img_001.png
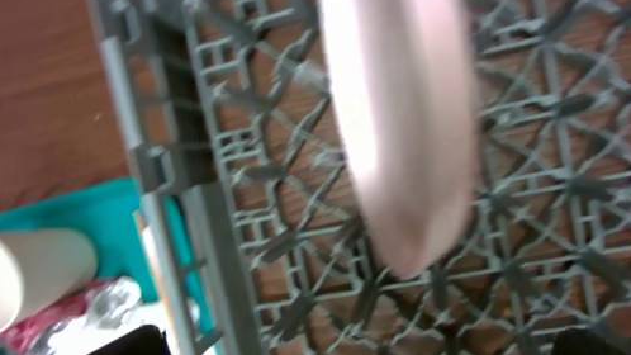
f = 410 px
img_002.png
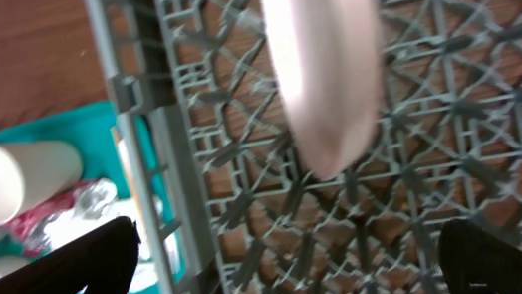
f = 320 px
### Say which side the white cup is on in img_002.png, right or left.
Left.

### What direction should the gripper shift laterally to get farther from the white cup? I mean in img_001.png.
Right.

